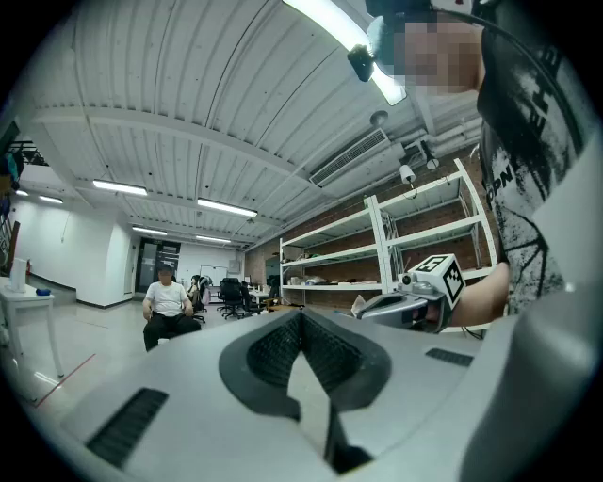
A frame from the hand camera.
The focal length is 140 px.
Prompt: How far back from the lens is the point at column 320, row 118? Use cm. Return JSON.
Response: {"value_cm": 137.7}

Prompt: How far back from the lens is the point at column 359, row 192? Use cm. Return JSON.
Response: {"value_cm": 221.3}

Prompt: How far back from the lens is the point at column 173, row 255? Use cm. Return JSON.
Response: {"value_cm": 450.1}

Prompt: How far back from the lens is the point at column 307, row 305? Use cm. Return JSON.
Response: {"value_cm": 291.0}

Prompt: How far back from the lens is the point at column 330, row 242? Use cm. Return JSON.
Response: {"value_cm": 269.4}

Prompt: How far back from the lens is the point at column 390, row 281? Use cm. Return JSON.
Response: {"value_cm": 119.6}

